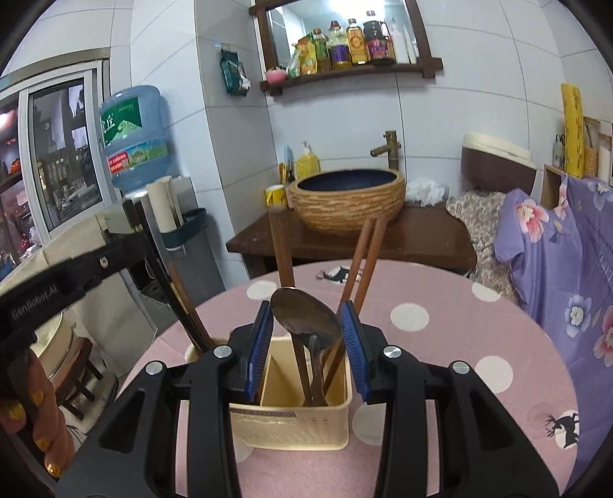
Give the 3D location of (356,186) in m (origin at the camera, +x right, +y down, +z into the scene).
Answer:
(0.195, -0.240, 0.896)

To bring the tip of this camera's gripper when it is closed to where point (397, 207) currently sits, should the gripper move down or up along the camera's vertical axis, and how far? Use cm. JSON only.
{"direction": "up", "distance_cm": 15.7}

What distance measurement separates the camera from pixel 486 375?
0.230 m

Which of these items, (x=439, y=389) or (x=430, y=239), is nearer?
(x=439, y=389)

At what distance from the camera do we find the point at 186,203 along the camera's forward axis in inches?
31.98

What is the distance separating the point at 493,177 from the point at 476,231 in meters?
0.199

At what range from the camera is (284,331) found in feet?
1.331

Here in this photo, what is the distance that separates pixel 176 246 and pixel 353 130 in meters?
0.820

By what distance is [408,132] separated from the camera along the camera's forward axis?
80.7cm

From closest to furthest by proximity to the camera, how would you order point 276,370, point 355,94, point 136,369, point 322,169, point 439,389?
1. point 439,389
2. point 276,370
3. point 136,369
4. point 355,94
5. point 322,169

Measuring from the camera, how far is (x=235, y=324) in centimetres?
43.5

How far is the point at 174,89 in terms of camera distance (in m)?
0.634

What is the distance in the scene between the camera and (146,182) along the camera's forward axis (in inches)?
27.04

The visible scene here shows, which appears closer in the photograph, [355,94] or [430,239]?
[430,239]

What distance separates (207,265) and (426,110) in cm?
111.0

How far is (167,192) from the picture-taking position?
0.622 m

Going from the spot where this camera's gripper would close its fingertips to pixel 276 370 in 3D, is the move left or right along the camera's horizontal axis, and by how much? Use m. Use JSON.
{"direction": "left", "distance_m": 0.031}

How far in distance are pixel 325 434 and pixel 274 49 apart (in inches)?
49.23

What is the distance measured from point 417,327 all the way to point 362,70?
864 millimetres

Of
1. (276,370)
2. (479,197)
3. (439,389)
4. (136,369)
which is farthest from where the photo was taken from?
(479,197)

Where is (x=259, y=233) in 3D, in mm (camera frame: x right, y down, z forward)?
(-172, -51, 835)

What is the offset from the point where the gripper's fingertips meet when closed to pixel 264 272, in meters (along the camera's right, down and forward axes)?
(-0.153, 0.052, 0.700)

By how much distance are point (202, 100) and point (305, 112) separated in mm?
461

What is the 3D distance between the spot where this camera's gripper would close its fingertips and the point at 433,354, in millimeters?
286

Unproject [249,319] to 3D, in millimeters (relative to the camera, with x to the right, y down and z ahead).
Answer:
(-115, 143, 444)

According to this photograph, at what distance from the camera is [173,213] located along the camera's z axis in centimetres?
65.8

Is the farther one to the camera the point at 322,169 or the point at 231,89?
the point at 322,169
